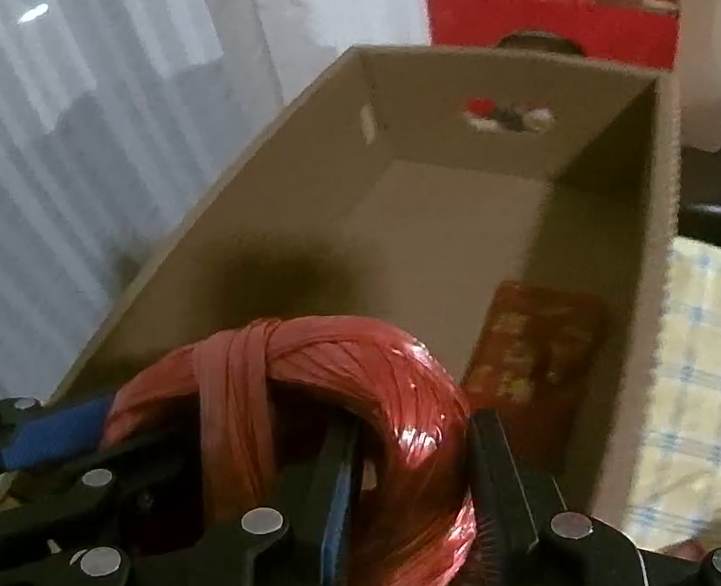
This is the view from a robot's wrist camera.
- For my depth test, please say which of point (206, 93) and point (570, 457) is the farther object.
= point (206, 93)
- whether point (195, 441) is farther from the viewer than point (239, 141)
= No.
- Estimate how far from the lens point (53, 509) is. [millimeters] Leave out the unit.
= 88
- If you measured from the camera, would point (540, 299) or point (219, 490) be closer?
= point (219, 490)
